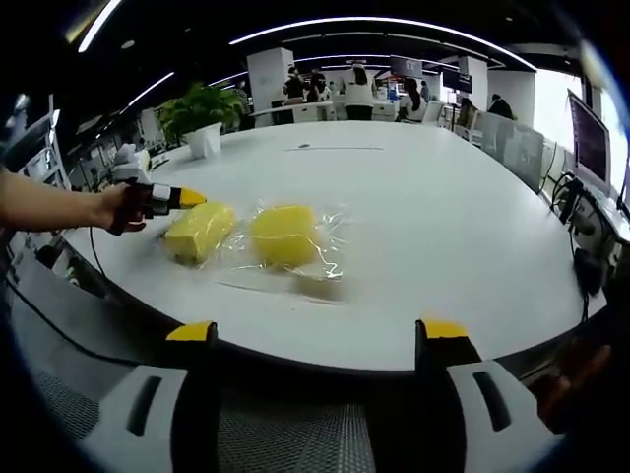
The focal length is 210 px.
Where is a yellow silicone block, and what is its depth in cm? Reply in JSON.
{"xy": [283, 232], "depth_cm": 21.7}
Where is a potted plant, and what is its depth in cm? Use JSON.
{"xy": [193, 117], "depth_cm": 60.9}
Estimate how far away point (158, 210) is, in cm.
26.4
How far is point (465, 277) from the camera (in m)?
0.185
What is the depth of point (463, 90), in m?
2.081
